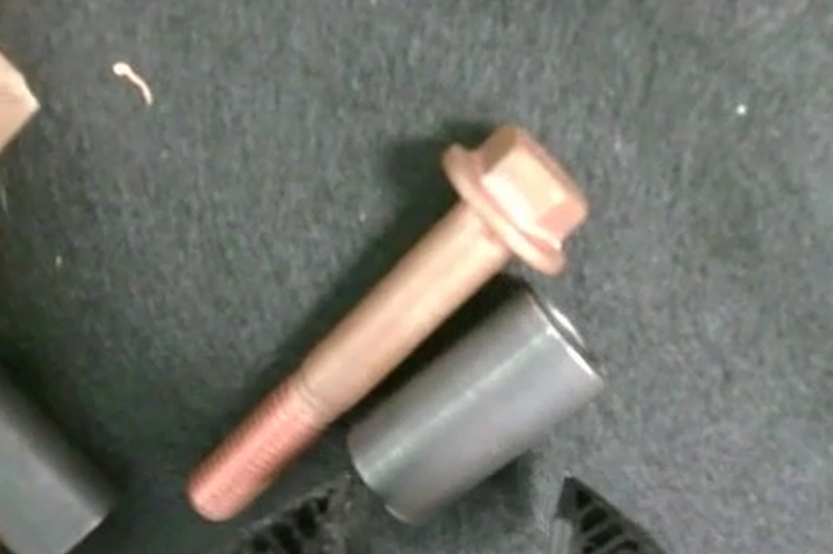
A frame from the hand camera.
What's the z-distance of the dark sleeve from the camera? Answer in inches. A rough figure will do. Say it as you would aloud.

five inches

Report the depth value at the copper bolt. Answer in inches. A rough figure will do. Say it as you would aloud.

five inches

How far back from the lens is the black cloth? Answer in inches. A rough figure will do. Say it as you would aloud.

five inches

